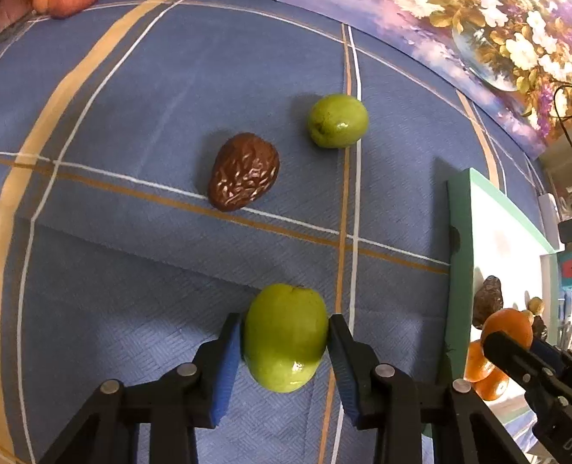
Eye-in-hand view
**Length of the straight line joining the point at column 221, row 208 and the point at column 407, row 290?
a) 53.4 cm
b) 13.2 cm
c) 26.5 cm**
b) 13.2 cm

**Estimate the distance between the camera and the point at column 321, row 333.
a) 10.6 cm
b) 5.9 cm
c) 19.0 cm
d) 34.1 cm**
a) 10.6 cm

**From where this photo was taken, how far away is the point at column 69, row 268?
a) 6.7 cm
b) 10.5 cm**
b) 10.5 cm

